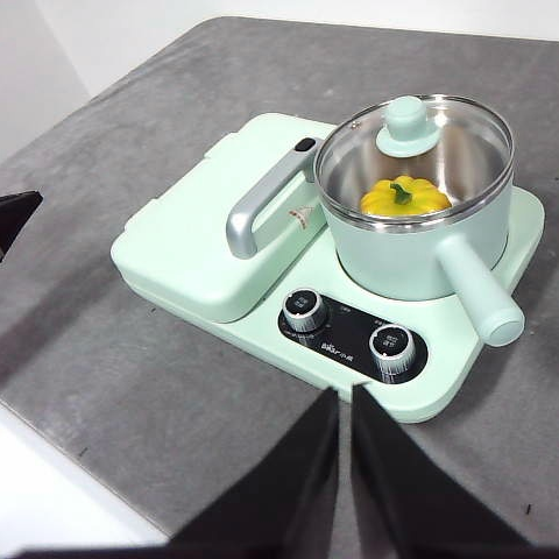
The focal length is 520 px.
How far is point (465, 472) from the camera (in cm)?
39.0
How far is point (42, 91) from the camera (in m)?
1.391
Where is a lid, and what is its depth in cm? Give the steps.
Position in the image: (447, 140)
Edges: (321, 187), (511, 137)
Span in pixels = sqrt((511 - 321)^2 + (187 - 137)^2) = 196 px
True span ≈ 14.9 cm
Distance from the camera = focal length * true span / span in pixels = 520 * 14.9 / 196 = 39.5 cm
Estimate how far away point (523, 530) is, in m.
0.357
